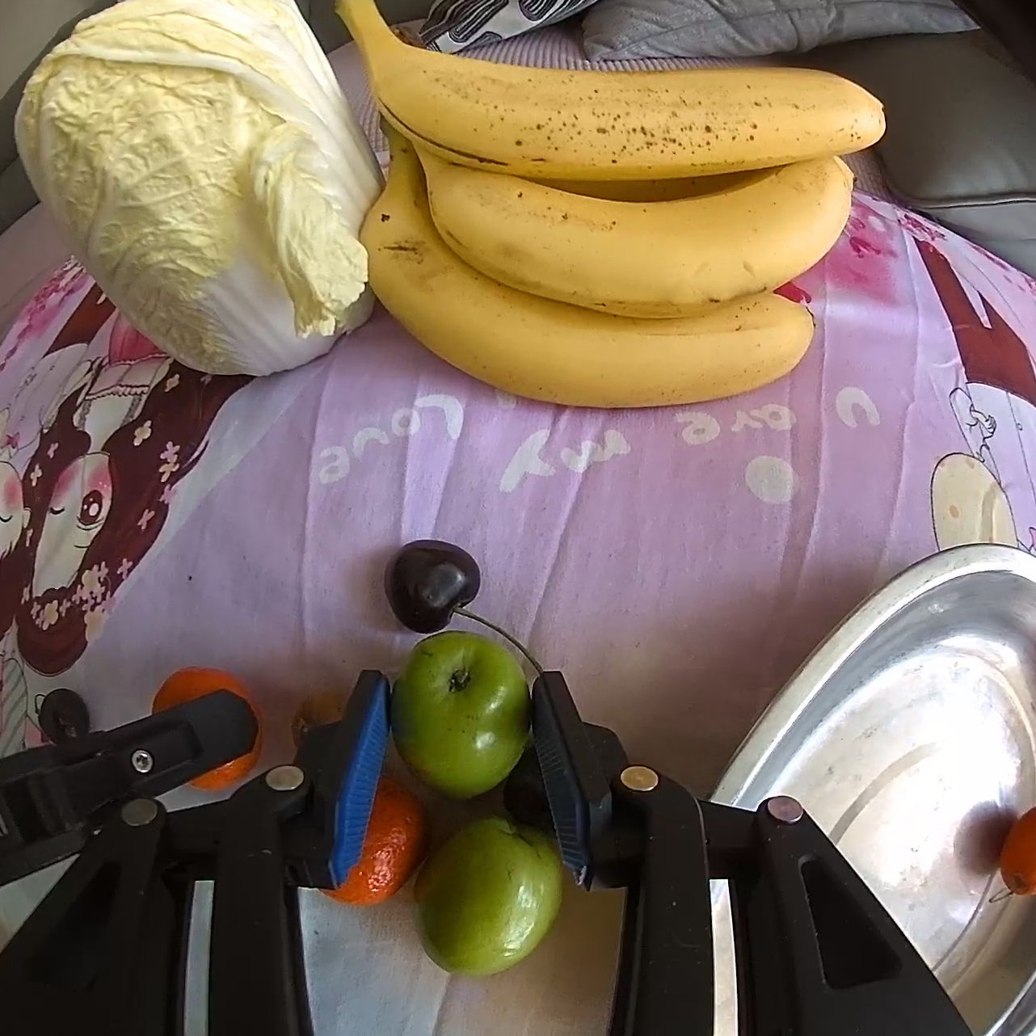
Down or up in the picture: which way must the small orange fruit near [394, 848] go to end up at the cartoon-printed purple cloth near [129, 515]?
up
To get the green fruit near [461, 701] to the cartoon-printed purple cloth near [129, 515], which way does it have to go in the frame: down or up?
up
To end up at the cartoon-printed purple cloth near [129, 515], does the small orange fruit near [394, 848] have to move farther from the camera or closer to it?
farther
In terms of the image's left and right, which way does the green fruit near [461, 701] go to reach the cartoon-printed purple cloth near [129, 515]?
left
Pretend the robot grabs the cartoon-printed purple cloth near [129, 515] and brings it to the small orange fruit near [394, 848]. Does the gripper carry it left or right in the frame?
right
Does the cartoon-printed purple cloth near [129, 515] lie closer to the camera than the green fruit near [461, 701], or farther from it?
farther
Is the green fruit near [461, 701] narrower than a width of 0.08 m?
Yes.
